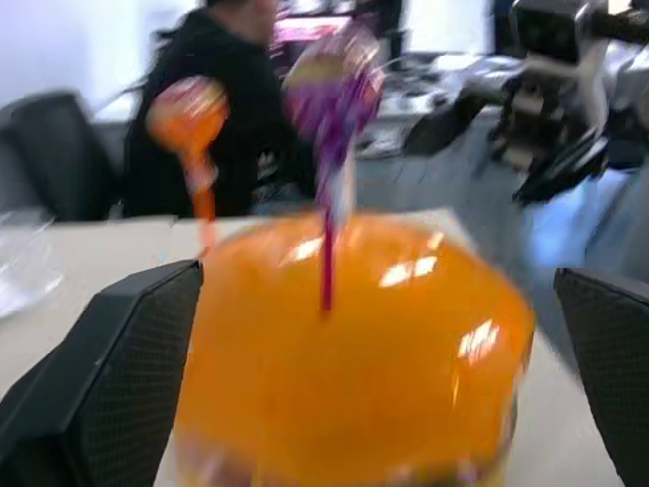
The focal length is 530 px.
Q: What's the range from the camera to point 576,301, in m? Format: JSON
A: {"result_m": 0.10}
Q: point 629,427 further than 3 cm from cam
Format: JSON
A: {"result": true}
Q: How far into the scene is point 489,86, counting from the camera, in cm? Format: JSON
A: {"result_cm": 37}
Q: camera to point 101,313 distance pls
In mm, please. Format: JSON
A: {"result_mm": 72}
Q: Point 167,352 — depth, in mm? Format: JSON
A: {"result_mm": 85}
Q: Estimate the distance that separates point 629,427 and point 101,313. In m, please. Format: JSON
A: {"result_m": 0.08}
